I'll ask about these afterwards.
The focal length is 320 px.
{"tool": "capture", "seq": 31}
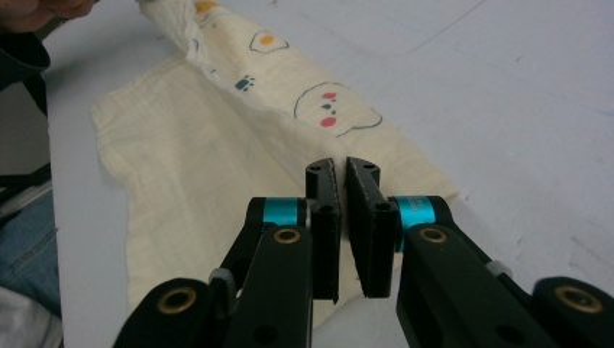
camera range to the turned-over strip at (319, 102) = 20.6 cm.
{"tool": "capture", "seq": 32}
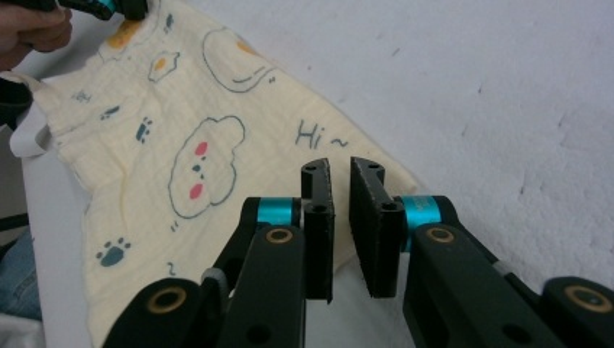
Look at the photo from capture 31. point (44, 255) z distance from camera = 33.7 cm.
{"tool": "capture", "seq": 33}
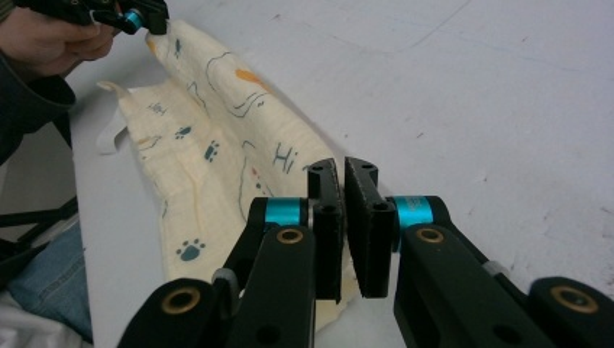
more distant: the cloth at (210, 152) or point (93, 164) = Point (93, 164).
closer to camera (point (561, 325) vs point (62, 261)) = Point (561, 325).
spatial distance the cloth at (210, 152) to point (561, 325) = 22.3 cm.
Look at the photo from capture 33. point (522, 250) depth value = 12.9 cm.
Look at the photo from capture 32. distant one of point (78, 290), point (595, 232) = Point (78, 290).
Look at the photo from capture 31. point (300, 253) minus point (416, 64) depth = -14.5 cm.
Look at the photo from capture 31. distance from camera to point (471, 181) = 15.7 cm.
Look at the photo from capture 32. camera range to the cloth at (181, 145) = 17.5 cm.
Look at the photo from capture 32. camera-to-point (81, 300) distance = 16.3 cm.
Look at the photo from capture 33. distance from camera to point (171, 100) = 30.6 cm.
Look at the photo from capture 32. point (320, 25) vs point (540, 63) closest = Point (540, 63).
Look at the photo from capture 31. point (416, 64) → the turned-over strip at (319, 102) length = 7.0 cm.
